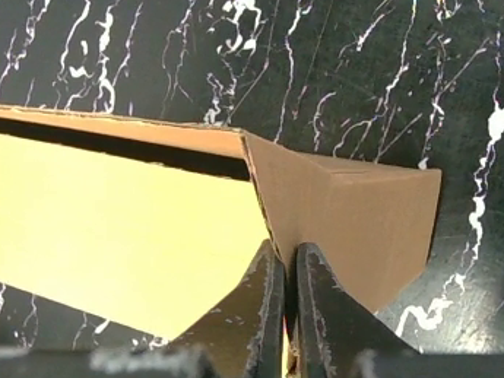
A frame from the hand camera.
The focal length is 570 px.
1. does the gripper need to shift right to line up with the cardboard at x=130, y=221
Nope.
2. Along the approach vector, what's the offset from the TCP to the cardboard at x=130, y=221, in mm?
About 36 mm.
